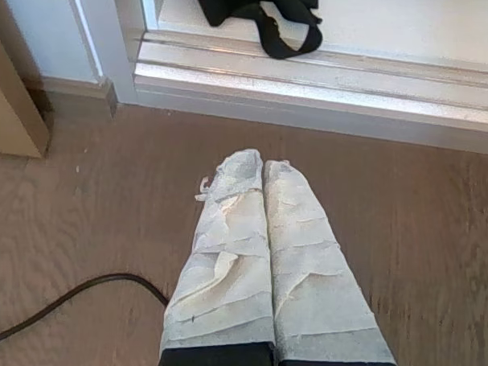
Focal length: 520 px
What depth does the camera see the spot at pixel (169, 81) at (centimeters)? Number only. 80.7
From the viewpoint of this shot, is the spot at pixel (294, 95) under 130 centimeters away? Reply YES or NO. YES
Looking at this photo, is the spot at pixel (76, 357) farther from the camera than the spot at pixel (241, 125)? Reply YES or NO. NO
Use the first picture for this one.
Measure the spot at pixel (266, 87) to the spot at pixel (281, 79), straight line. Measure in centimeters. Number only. 2.9
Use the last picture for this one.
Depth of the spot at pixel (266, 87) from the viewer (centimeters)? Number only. 80.5
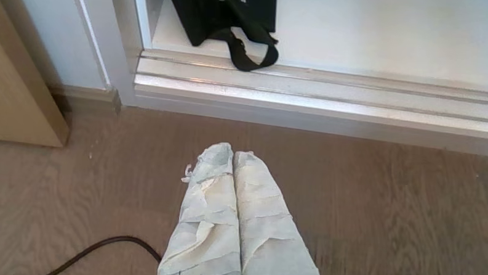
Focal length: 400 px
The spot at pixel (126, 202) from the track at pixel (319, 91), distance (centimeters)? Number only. 44.2
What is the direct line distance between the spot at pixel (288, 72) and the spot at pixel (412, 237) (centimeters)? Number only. 40.1
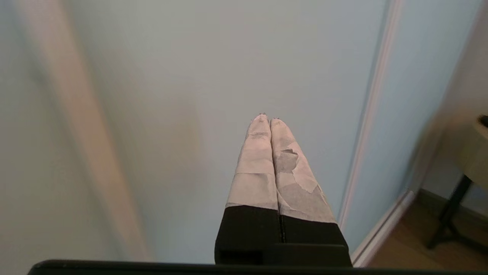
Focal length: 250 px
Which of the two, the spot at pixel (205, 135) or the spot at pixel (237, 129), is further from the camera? spot at pixel (237, 129)
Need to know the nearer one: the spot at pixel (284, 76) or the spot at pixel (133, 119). spot at pixel (133, 119)
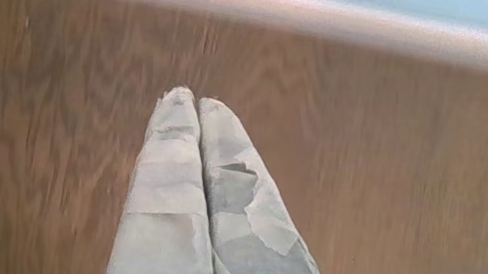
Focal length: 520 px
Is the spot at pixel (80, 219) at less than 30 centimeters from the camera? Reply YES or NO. NO
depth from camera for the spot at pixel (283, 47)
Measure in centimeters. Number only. 62.3
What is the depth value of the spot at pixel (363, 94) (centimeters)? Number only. 64.5
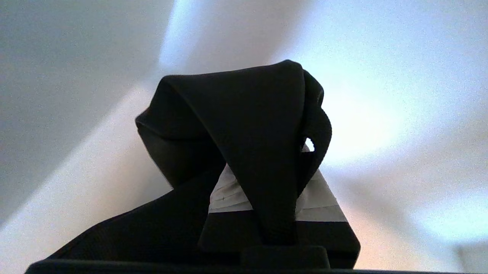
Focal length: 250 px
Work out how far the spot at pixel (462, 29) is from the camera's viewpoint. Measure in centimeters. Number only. 34.6
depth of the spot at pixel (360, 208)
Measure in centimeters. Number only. 49.8
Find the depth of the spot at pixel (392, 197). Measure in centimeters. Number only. 53.8
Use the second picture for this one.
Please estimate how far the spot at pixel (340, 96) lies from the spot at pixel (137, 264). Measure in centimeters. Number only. 50.9
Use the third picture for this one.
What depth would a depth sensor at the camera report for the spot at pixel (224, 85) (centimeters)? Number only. 38.5
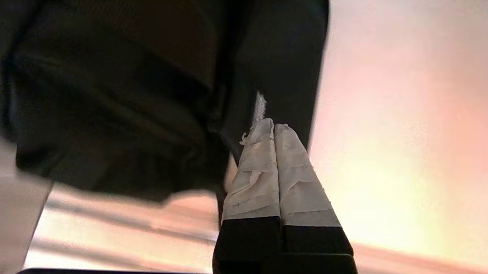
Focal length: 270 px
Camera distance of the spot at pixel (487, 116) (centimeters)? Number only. 40.3
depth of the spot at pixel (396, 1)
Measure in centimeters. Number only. 41.9
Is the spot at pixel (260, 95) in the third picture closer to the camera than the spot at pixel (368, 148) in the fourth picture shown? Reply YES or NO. YES
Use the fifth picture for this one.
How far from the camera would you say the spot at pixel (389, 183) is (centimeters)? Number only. 52.8
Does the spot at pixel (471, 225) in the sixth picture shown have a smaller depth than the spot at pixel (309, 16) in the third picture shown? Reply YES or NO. YES
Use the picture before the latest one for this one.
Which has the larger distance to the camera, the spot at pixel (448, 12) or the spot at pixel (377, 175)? spot at pixel (377, 175)
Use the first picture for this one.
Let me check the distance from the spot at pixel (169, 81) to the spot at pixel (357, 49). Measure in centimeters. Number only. 30.1
